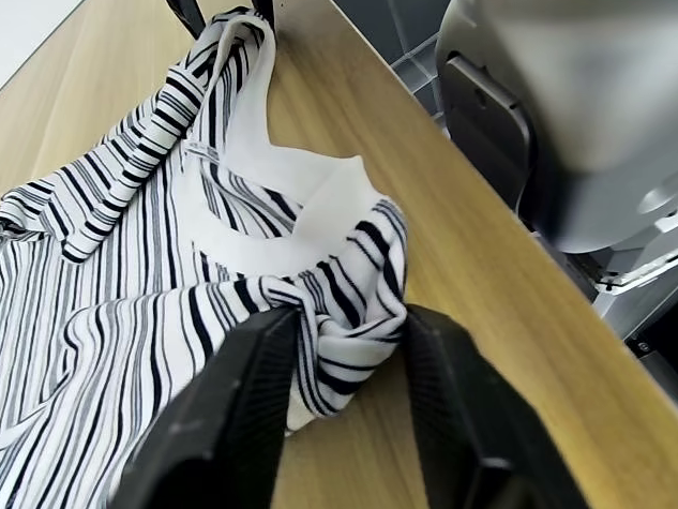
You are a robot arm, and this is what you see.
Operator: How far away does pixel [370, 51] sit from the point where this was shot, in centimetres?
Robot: 15.8 cm or so.
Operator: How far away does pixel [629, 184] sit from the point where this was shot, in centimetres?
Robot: 11.5 cm or so.
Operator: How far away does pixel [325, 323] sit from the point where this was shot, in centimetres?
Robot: 9.2 cm or so.
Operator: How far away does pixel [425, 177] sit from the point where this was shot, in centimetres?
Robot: 10.7 cm or so.
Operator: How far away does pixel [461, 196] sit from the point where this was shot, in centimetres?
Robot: 10.0 cm or so.
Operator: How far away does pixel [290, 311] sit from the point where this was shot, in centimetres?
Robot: 8.8 cm or so.
